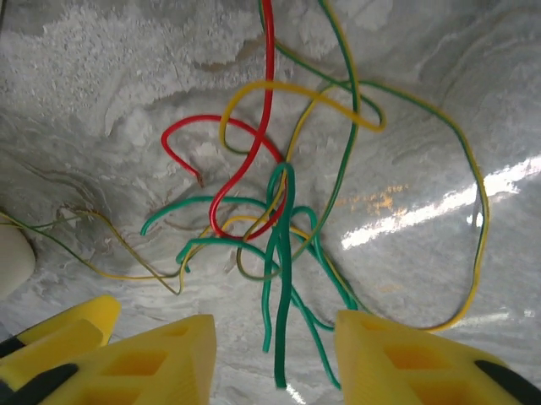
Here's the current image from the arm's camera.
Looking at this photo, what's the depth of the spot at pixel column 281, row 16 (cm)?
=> Approximately 11.3cm.
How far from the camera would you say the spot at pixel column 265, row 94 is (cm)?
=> Around 13.1cm.
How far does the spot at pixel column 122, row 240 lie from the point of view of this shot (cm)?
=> 24.2cm from the camera.
